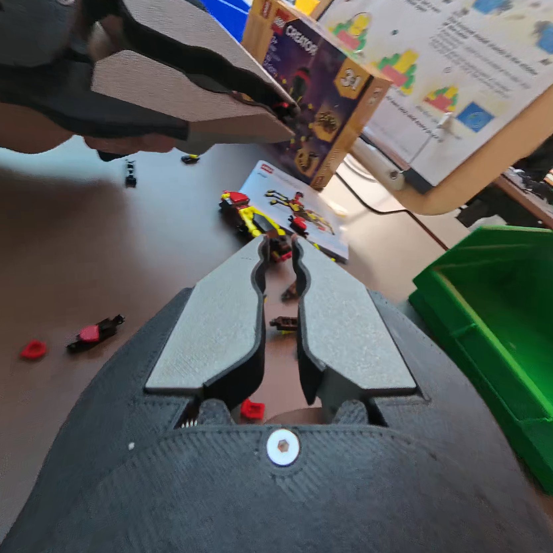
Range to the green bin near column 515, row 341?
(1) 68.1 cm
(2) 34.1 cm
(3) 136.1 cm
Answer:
(2)
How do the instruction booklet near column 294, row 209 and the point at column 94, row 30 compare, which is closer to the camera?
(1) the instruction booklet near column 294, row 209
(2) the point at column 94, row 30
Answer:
(2)
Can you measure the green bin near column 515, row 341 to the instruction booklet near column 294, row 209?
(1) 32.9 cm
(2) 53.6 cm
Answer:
(1)
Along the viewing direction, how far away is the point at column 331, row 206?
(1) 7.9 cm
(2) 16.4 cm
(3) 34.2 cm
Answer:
(3)
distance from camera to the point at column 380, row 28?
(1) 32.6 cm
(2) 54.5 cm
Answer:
(1)
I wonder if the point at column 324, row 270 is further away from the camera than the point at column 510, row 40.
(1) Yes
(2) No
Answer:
(2)
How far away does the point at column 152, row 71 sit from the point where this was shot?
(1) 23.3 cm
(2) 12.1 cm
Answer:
(2)
